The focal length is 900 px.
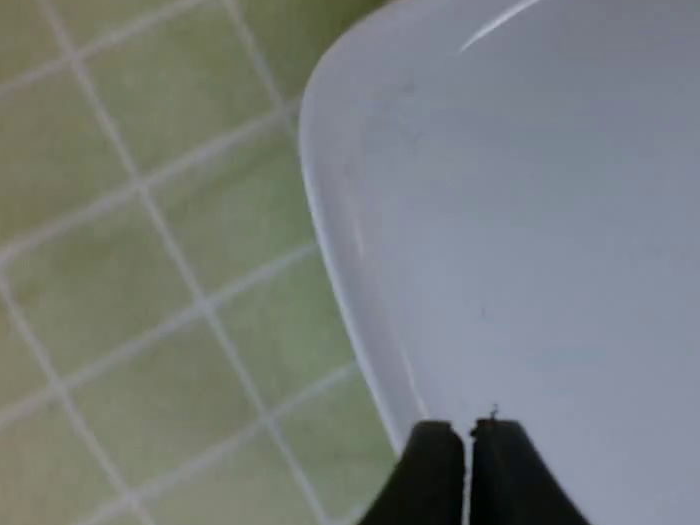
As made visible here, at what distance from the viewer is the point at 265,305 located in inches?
11.53

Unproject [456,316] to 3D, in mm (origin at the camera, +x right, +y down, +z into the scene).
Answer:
(35, 18, 293)

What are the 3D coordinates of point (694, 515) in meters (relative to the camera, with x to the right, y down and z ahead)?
(0.119, 0.088, 0.303)

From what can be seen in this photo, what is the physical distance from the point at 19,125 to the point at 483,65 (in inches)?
5.58

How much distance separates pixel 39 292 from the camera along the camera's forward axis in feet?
0.942

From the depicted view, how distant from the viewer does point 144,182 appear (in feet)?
0.944

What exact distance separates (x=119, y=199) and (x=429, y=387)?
113mm

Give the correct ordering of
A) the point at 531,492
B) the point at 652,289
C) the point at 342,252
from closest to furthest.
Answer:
the point at 531,492
the point at 342,252
the point at 652,289

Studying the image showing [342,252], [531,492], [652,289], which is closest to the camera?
[531,492]

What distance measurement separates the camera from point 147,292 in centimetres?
29.0

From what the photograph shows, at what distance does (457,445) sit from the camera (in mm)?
105

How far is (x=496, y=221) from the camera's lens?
29.2 cm

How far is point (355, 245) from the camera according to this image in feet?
0.903

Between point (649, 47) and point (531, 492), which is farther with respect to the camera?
point (649, 47)

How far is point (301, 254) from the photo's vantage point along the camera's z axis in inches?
11.52

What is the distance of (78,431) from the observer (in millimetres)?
291

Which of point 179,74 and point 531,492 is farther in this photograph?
point 179,74

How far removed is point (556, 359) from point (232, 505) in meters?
0.115

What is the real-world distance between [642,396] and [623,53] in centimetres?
11.6

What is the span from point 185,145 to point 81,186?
3.3 cm

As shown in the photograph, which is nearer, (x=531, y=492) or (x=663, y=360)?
(x=531, y=492)

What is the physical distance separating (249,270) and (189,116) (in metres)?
0.051

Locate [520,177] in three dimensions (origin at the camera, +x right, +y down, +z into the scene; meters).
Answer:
(0.056, -0.028, 0.291)
